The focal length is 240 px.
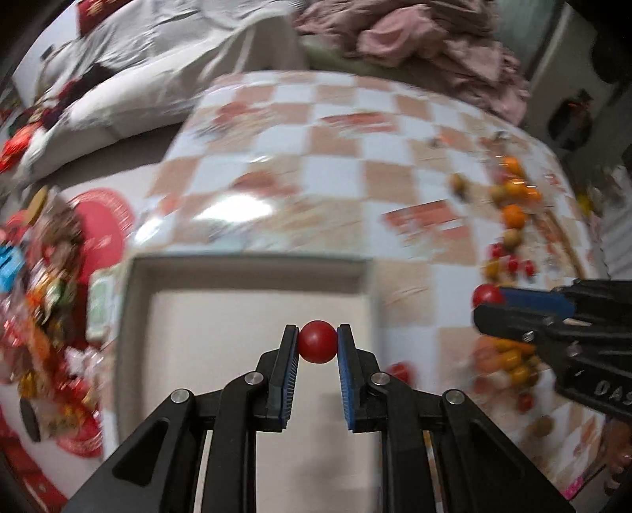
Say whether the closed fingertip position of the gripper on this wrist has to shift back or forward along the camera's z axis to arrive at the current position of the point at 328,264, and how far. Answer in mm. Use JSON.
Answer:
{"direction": "forward", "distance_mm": 59}

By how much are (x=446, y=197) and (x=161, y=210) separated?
33.3 centimetres

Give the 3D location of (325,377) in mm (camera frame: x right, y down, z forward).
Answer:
(6, 85, 178)

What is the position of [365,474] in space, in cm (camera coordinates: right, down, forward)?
(3.9, 17.0, 14.6)

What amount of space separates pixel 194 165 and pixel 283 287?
0.197 metres

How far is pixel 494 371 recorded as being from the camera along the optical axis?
0.183 meters

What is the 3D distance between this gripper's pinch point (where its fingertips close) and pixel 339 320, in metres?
0.069

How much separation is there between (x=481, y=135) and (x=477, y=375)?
0.396 metres

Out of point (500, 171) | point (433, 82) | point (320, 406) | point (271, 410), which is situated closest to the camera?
point (271, 410)

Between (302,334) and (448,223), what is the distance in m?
0.213

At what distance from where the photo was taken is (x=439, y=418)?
0.060 meters

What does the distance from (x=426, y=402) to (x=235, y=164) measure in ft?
0.933

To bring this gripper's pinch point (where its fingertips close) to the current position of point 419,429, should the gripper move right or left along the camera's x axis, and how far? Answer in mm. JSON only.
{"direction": "right", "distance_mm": 29}

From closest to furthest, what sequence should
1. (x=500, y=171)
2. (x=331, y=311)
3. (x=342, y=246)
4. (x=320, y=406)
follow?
(x=320, y=406), (x=331, y=311), (x=342, y=246), (x=500, y=171)

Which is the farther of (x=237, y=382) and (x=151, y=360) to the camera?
(x=151, y=360)

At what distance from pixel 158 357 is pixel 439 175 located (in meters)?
0.367

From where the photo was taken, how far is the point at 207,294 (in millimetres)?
197

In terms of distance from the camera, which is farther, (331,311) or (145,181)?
(145,181)

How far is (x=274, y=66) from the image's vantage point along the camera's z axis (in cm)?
63.8

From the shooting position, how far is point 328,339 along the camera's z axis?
0.375ft

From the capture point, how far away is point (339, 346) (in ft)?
0.352

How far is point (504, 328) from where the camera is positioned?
0.327 feet

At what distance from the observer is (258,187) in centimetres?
24.4

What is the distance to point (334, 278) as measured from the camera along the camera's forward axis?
0.208 meters

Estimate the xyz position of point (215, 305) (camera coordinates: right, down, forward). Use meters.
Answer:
(-0.088, 0.031, 0.194)

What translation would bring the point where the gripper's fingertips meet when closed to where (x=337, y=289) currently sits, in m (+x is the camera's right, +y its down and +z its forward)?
(0.016, -0.017, 0.076)

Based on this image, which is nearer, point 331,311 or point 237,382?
point 237,382
